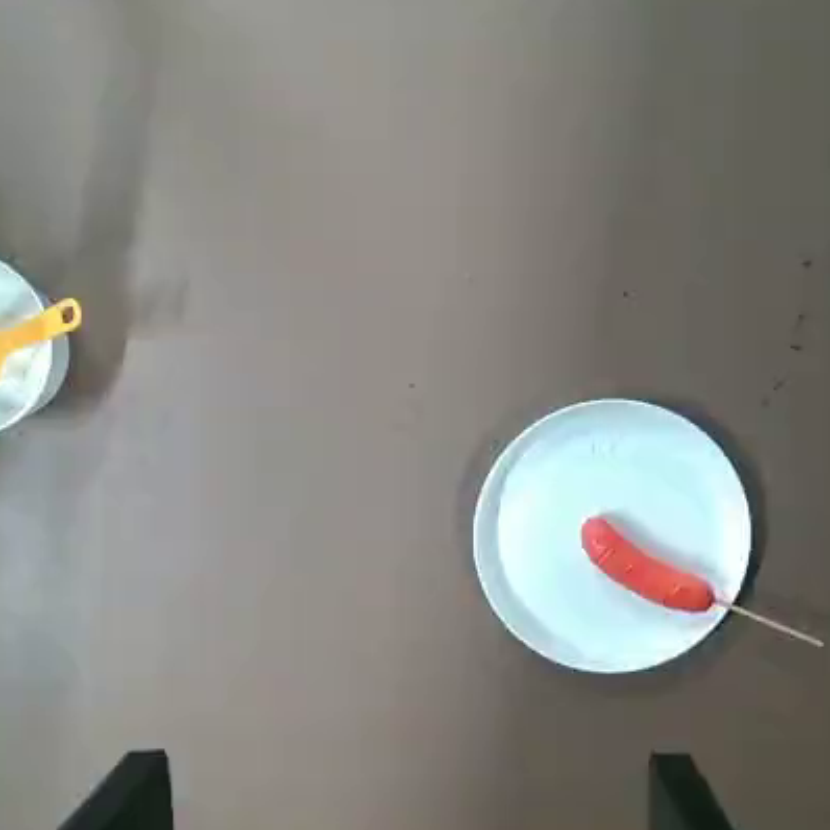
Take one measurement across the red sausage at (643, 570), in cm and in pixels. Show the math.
Physical size ≈ 9.4 cm
Edges: (582, 533), (706, 609)
Size in pixels = √((706 - 582)² + (609 - 533)²) = 145 px
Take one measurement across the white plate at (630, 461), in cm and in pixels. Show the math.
Physical size ≈ 18.4 cm
Edges: (474, 535), (749, 535)
Size in pixels = 749 - 474 = 275 px
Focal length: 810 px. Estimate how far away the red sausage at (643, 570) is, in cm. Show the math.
Depth = focal length · physical size / size in pixels = 810 · 9.4 / 145 = 52.5 cm
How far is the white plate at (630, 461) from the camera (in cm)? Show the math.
Depth = focal length · physical size / size in pixels = 810 · 18.4 / 275 = 54.2 cm
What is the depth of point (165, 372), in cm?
55.9
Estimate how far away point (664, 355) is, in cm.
54.1
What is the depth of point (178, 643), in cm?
57.5
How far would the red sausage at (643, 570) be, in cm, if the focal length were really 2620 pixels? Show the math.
Depth = focal length · physical size / size in pixels = 2620 · 9.4 / 145 = 169.8 cm
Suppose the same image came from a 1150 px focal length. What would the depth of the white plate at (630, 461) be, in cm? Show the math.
Depth = focal length · physical size / size in pixels = 1150 · 18.4 / 275 = 76.9 cm
